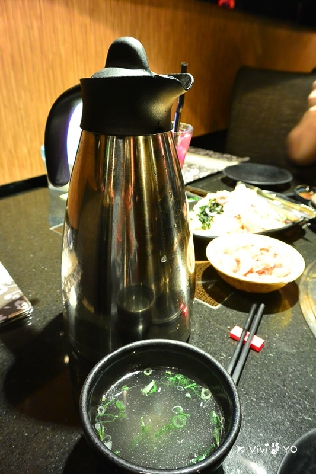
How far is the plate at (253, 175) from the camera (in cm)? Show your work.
Edge pixels: (223, 170), (291, 180)
Physical size: about 16.9 cm
Apparent size = sqrt((291 - 223)^2 + (180 - 170)^2) = 69 px
Focal length: about 360 px
Distance = focal length * physical size / apparent size = 360 * 16.9 / 69 = 88.2 cm
